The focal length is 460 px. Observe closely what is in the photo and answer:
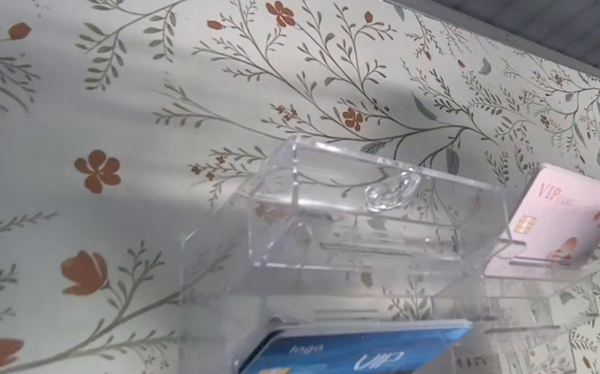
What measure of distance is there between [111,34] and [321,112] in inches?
4.45

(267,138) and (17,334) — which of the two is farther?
(267,138)

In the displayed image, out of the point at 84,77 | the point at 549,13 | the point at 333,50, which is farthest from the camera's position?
the point at 549,13

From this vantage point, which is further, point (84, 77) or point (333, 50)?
point (333, 50)

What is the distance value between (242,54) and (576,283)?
32.2cm

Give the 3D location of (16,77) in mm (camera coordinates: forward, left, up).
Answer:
(210, 108, 41)

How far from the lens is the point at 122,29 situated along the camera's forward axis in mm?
240

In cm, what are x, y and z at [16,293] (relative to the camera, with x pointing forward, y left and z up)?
(18.4, 9.3, -3.4)

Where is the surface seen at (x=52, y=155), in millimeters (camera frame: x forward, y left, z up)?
(205, 93, 12)

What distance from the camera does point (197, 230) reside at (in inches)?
8.71

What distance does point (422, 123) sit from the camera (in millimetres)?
332

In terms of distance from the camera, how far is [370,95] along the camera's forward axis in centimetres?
31.4

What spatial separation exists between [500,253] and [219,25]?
0.19 m

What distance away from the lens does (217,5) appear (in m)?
0.27

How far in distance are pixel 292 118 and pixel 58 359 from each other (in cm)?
15.1

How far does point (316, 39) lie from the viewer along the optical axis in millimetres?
305

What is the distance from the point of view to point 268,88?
0.27 m

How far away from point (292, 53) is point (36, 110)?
0.14 metres

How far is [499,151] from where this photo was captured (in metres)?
0.37

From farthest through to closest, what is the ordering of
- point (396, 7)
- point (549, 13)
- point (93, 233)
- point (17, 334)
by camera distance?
point (549, 13) > point (396, 7) > point (93, 233) > point (17, 334)

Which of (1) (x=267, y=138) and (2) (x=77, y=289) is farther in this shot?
(1) (x=267, y=138)

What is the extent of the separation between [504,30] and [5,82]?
48.6 cm

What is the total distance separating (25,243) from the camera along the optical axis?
19.0 centimetres
